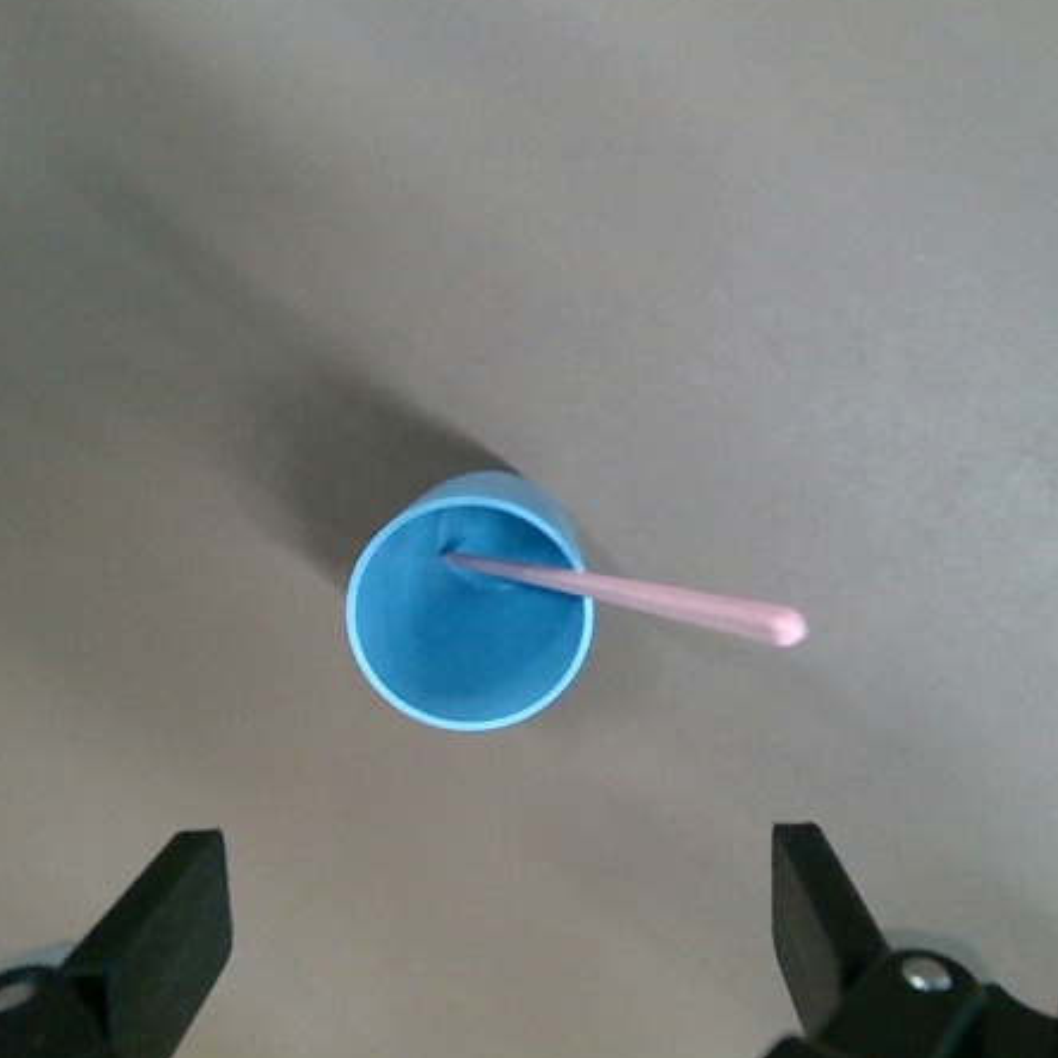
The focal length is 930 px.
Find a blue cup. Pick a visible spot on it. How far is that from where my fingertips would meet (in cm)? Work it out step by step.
Where the fingertips would meet: pixel (506, 839), depth ≈ 16.4 cm
Blue cup: pixel (469, 653), depth ≈ 34.3 cm
Ahead = object depth - fingertip depth = 34.3 - 16.4 = 17.9 cm
Right of the fingertips ≈ -2.5 cm
Down from the fingertips ≈ -0.4 cm
Straight-line distance = sqrt(ahead^2 + right^2 + down^2) = sqrt(17.9^2 + (-2.5)^2 + (-0.4)^2) = 18.1 cm
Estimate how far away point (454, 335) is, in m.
0.37
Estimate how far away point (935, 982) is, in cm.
10.1
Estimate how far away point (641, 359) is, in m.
0.37
